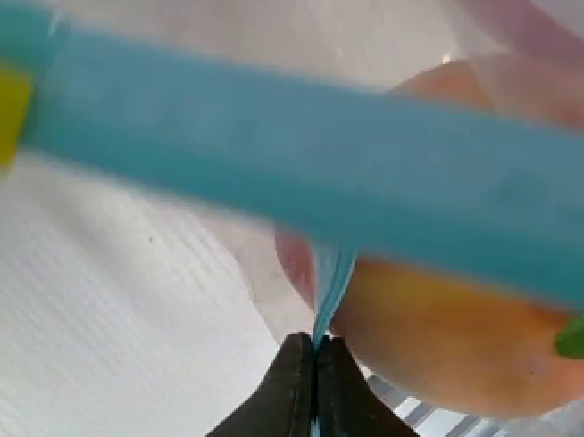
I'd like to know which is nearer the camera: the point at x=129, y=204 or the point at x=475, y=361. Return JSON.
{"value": "point at x=475, y=361"}
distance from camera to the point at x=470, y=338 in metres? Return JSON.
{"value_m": 0.135}
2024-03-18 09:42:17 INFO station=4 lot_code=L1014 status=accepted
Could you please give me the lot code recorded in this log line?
L1014
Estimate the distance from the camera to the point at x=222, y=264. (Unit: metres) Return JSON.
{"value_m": 0.269}
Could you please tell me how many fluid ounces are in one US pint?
There are 16 US fluid ounces in one US pint.
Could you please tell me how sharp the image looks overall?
Rather soft and blurry
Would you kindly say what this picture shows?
It shows a close-up of dark gripper jaws at the bottom edge, a blurred blue-green band across the view, and a rounded orange-pink object on the right.
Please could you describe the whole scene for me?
A blurred blue-green band runs across the view in front of a pale surface, with a thin strip of similar colour reaching down to the dark gripper jaws at the bottom. Behind the band on the right is a rounded, orange-pink object with a small green patch near the edge. A bit of bright yellow shows at the left edge.
